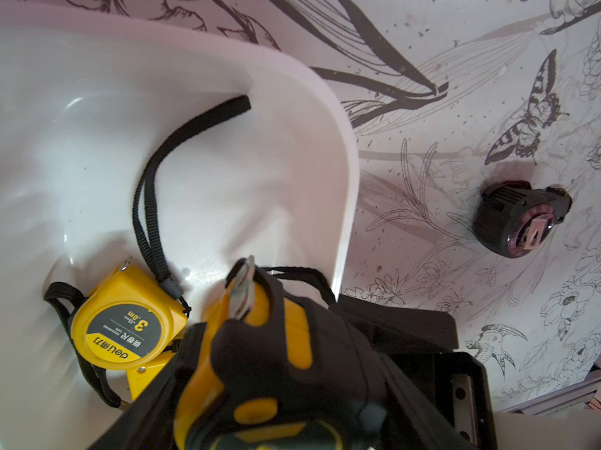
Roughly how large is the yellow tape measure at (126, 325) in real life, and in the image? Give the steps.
Real size ≈ 5.4 cm
Opposite edges: (90, 293), (158, 354)
Size in pixels = sqrt((158 - 90)^2 + (354 - 293)^2) = 91 px
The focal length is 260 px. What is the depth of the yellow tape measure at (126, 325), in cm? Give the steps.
Depth = focal length * real size / size in pixels = 260 * 5.4 / 91 = 15.4 cm
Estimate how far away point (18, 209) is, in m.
0.138
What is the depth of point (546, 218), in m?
0.211
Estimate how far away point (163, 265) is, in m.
0.169
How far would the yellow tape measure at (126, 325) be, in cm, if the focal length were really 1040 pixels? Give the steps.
Depth = focal length * real size / size in pixels = 1040 * 5.4 / 91 = 61.7 cm
